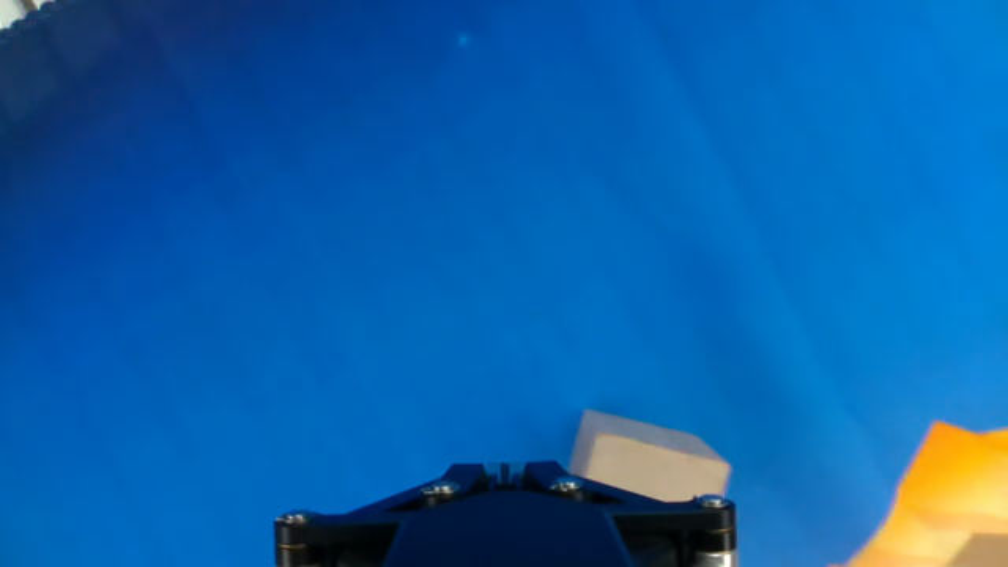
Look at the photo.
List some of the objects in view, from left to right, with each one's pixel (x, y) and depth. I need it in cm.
- beige wooden block: [644, 459]; 30.8 cm
- orange cloth: [955, 489]; 36.5 cm

